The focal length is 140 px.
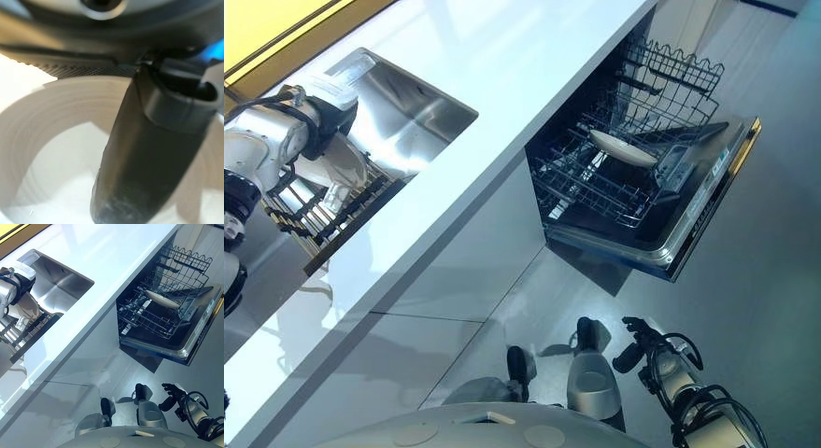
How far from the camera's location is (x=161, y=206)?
7.2cm

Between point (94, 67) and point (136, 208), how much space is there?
76 mm

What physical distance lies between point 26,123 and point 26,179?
0.201ft

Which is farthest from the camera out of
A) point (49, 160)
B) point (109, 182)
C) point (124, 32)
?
point (49, 160)

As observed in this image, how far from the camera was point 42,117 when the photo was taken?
0.357ft

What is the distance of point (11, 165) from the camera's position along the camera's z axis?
118 mm

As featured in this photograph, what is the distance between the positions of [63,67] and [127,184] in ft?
0.212

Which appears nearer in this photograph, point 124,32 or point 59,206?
point 124,32

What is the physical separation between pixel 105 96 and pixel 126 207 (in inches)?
2.57

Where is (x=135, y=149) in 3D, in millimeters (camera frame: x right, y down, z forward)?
(10, 16, 60)

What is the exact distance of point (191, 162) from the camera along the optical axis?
0.062 m

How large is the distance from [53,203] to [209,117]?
0.155 m

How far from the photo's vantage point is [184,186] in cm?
11.5

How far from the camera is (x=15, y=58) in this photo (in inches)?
2.40

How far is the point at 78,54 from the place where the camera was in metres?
0.060

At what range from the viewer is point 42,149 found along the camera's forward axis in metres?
0.129

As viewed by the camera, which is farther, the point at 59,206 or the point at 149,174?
the point at 59,206

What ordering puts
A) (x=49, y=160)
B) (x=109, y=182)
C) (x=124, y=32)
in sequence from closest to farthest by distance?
(x=124, y=32)
(x=109, y=182)
(x=49, y=160)

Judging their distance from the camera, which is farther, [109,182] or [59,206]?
[59,206]

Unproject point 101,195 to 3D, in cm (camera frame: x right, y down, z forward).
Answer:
(-0.6, 4.7, 7.9)

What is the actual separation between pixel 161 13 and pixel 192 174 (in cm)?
11.0

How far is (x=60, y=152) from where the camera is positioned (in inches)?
5.24

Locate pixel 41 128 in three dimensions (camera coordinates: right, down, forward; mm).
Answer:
(-59, 14, 117)
